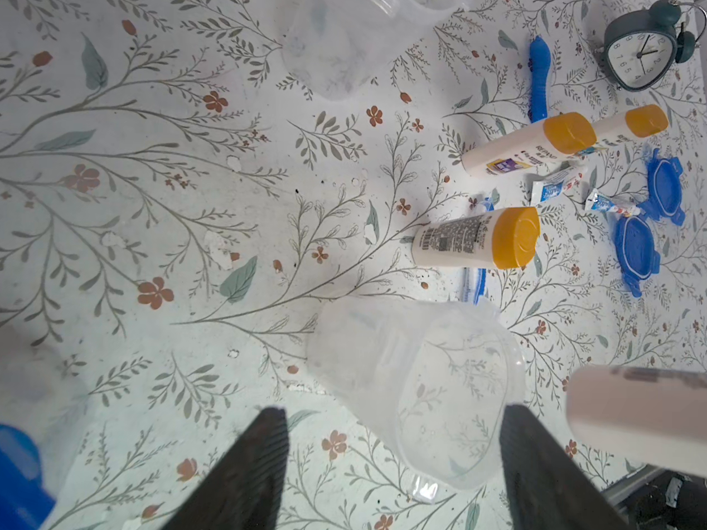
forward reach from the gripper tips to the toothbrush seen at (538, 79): 37.9 cm
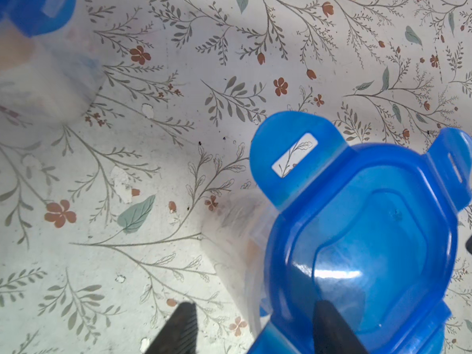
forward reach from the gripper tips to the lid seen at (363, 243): 1.5 cm
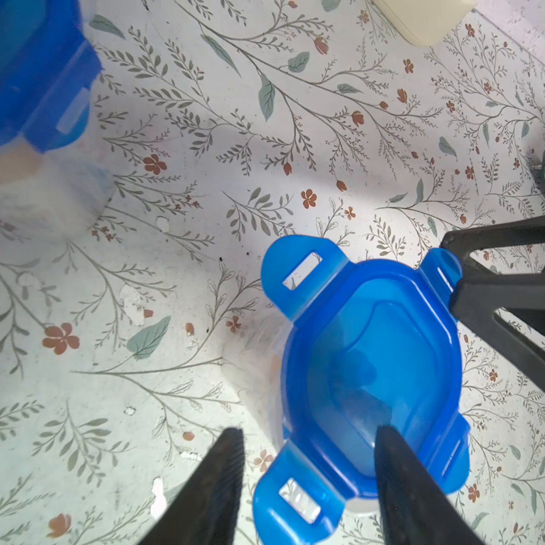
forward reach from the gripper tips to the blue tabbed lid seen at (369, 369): 2.7 cm
